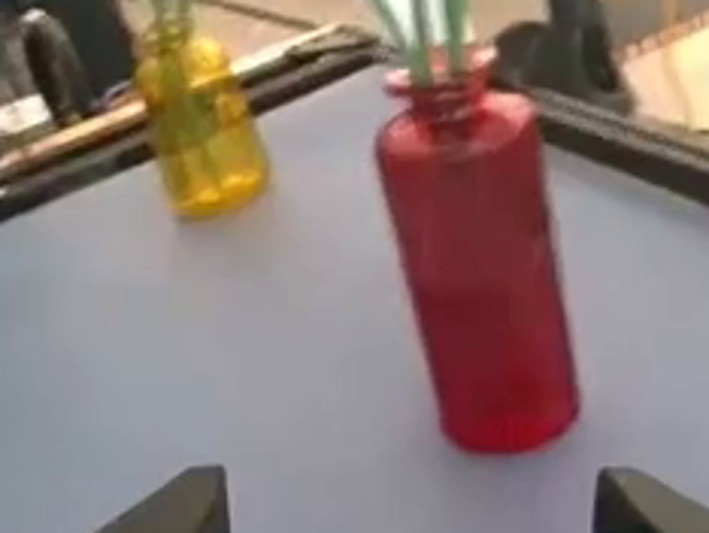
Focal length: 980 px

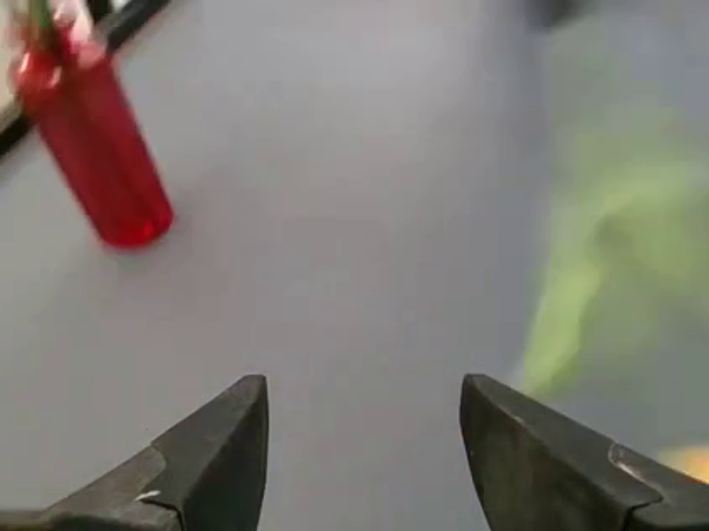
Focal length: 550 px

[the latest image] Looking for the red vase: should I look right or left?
left

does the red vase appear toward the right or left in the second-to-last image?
right

